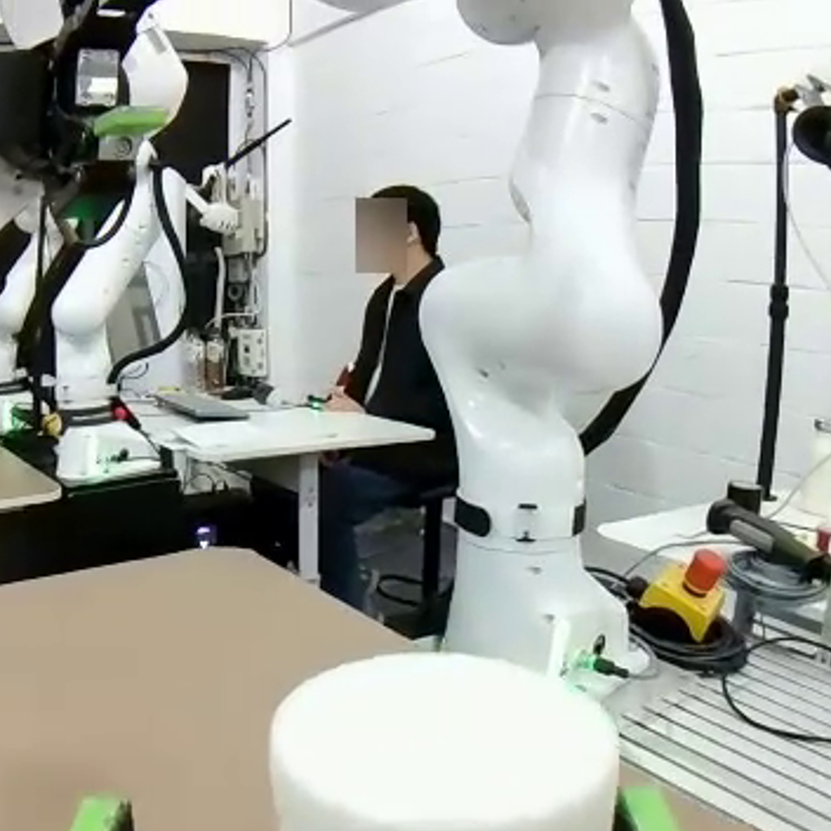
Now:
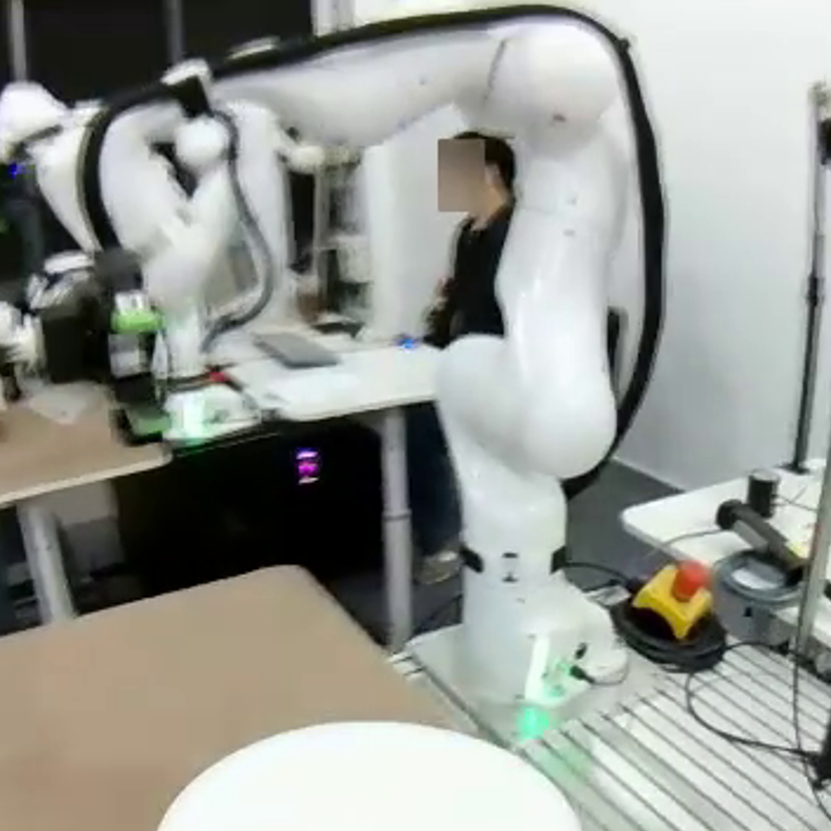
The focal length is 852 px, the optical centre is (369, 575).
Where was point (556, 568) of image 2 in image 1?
[577, 531]
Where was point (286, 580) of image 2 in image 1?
[234, 557]
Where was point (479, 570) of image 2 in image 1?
[483, 532]
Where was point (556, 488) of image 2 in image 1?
[573, 433]
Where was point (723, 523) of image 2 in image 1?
[716, 527]
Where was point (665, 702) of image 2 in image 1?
[700, 706]
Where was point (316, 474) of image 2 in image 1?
hidden
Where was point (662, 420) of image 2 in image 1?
hidden
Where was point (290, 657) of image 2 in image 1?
[251, 626]
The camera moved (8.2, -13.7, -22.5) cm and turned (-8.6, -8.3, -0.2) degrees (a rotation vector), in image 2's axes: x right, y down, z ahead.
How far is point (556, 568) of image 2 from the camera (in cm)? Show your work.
In image 1: (577, 531)
Lens distortion: small
Corrected for the turn = (577, 531) rotated by (8.6, 8.3, 0.2) degrees = (720, 396)
Disparity in y = 396 - 568 = -172 px
Pixels from centre = 396 - 575 = -179 px
Depth = (focal length * move down - pixels from centre * move ahead) / disparity = (852 * (-13.7) - (-179) * (-22.5)) / (-172) = (-11672.4 - 4027.5) / (-172) = -15699.9 / (-172) = 91.3 cm
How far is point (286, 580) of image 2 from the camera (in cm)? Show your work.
In image 1: (234, 557)
Lens distortion: small
Corrected for the turn = (234, 557) rotated by (8.6, 8.3, 0.2) degrees = (358, 428)
Disparity in y = 428 - 580 = -152 px
Pixels from centre = 428 - 575 = -147 px
Depth = (focal length * move down - pixels from centre * move ahead) / disparity = (852 * (-13.7) - (-147) * (-22.5)) / (-152) = (-11672.4 - 3307.5) / (-152) = -14979.9 / (-152) = 98.6 cm
